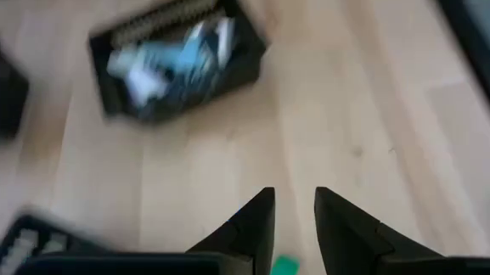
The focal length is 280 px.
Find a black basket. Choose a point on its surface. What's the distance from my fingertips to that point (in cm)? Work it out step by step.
Where the fingertips would meet: at (293, 199), depth: about 11.0 cm
Black basket: at (170, 18), depth: about 28.7 cm
Forward = object depth - fingertip depth = 28.7 - 11.0 = 17.7 cm
Right of the fingertips: about -11.3 cm
Down from the fingertips: about -15.9 cm
Straight-line distance = sqrt(forward^2 + right^2 + down^2) = sqrt(17.7^2 + (-11.3)^2 + (-15.9)^2) = 26.3 cm
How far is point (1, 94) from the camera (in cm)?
28.8
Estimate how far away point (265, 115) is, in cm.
27.5
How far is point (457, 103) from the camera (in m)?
0.254
